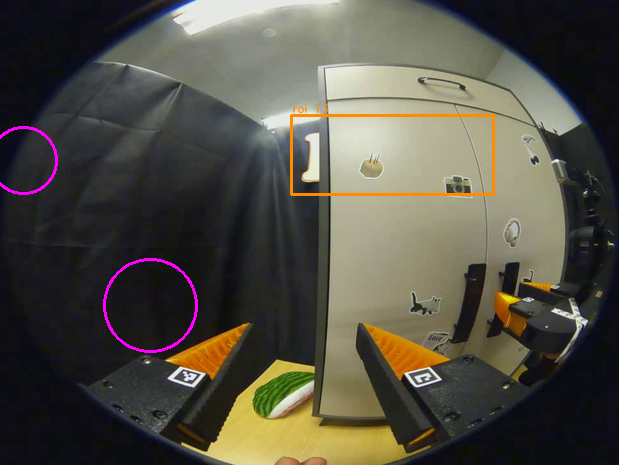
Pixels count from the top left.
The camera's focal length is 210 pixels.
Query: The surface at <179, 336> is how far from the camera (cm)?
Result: 52.8
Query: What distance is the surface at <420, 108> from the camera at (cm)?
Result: 26.6
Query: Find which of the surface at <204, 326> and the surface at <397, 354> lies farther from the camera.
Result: surface at <204, 326>
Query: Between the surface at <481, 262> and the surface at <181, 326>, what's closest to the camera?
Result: surface at <481, 262>
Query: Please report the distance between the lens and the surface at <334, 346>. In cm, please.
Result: 31.2
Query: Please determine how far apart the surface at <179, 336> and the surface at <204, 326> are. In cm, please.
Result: 12.3
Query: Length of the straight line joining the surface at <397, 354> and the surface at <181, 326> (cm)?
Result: 73.4
